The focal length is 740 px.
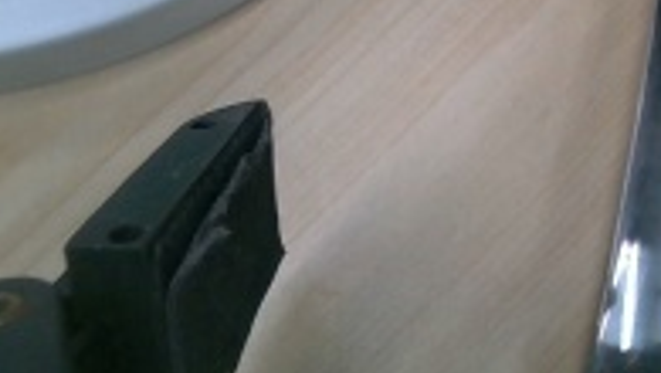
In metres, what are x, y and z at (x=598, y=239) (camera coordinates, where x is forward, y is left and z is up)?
(0.137, -0.051, -0.010)

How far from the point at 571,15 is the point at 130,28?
0.300 ft

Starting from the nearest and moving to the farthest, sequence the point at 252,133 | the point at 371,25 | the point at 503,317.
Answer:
the point at 252,133
the point at 503,317
the point at 371,25

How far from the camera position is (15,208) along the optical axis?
143mm

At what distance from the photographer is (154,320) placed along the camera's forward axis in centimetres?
7.0

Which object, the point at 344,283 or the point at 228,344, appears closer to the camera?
the point at 228,344

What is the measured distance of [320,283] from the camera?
136 mm

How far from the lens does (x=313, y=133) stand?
146 millimetres

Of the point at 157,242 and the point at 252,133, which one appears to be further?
the point at 252,133

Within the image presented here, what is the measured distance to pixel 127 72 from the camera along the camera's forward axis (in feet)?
0.499

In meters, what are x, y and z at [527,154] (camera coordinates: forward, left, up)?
(0.143, -0.039, 0.006)

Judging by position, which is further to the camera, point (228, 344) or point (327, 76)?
point (327, 76)

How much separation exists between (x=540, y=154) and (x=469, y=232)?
2.2cm

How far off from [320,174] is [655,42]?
76mm

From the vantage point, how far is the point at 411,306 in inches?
5.28

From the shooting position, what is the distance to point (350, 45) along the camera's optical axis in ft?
0.501

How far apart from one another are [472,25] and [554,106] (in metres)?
0.025

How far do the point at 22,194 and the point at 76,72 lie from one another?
0.025 metres

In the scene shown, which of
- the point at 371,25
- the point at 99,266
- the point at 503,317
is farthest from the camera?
the point at 371,25

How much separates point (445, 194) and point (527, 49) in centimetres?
3.8

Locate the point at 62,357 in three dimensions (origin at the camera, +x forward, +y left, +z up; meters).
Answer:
(0.063, 0.020, -0.013)

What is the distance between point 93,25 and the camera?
0.470ft

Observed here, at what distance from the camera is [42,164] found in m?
0.146
